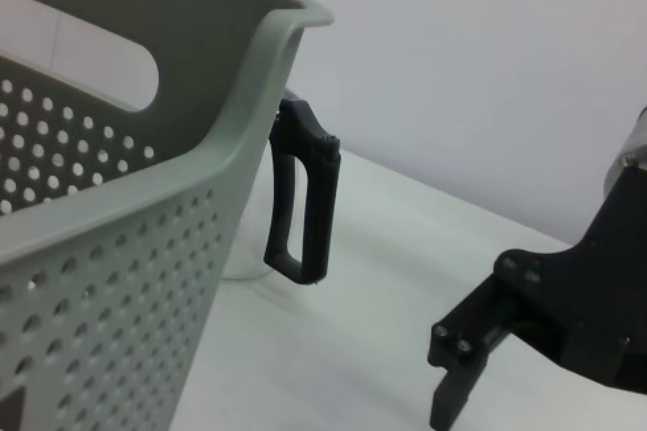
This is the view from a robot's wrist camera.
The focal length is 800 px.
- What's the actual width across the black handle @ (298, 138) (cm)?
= 3.9
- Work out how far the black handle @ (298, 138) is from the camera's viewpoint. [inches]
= 18.1
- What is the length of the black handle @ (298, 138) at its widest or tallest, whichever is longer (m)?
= 0.107
